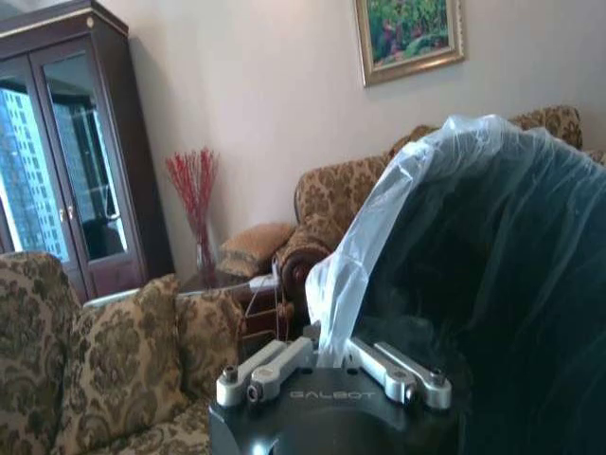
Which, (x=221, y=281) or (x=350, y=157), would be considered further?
(x=350, y=157)

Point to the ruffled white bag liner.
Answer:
(378, 236)

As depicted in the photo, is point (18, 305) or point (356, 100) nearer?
point (18, 305)

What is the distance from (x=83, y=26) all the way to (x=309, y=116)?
1.590 meters

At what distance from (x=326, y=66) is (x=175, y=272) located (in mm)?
1777

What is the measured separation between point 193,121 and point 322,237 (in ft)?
4.641

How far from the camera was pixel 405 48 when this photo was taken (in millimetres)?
2400

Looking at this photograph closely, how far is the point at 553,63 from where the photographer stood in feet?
7.813

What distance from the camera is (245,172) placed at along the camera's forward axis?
2527 mm

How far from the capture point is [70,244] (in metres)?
2.199

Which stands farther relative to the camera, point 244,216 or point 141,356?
point 244,216

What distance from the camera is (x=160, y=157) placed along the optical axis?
253.3 centimetres

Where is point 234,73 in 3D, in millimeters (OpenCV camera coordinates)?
(-589, -944, 2448)

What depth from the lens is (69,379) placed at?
3.434 ft

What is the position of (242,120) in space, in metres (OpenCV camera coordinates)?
(-0.528, -0.668, 2.486)

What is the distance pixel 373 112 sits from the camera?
2456 millimetres

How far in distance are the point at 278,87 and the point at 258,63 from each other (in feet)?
0.687

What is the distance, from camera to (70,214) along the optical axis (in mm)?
2169
